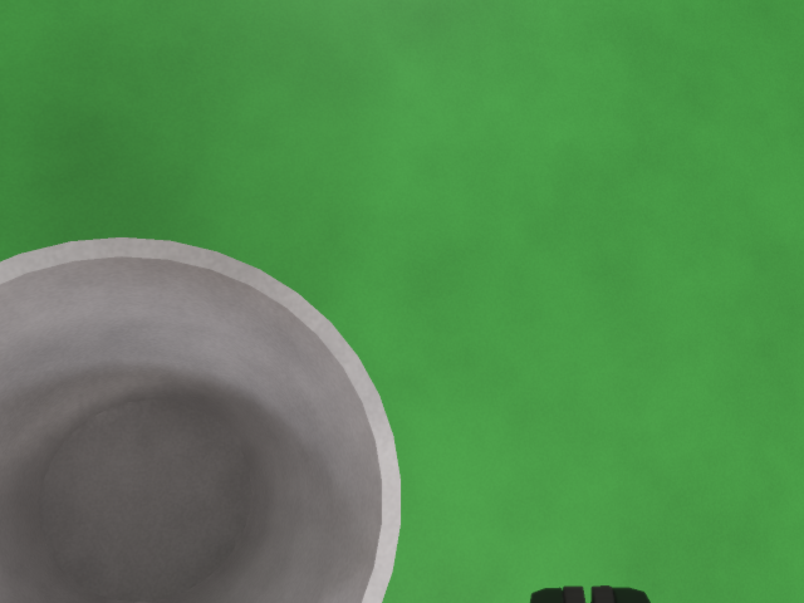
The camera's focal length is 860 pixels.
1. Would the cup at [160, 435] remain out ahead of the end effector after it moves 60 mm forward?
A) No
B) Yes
B
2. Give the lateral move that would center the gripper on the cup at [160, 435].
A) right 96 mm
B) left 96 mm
B
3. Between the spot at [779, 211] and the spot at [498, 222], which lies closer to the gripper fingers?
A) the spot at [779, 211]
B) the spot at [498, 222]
B
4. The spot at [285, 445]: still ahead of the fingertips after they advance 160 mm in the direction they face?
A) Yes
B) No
B
